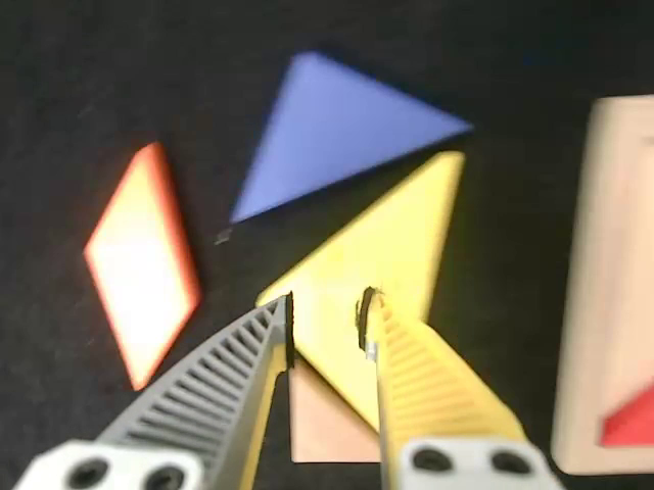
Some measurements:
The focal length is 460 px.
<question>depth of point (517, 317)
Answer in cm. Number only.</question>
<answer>14.9</answer>
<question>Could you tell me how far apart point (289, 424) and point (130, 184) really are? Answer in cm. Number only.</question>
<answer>9.5</answer>
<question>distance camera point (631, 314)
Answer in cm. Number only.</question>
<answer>14.7</answer>
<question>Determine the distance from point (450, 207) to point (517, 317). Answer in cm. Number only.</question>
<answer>4.3</answer>
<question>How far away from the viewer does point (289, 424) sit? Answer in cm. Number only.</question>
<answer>16.0</answer>
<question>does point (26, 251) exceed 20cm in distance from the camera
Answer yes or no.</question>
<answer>no</answer>
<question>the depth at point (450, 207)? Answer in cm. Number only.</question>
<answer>14.0</answer>
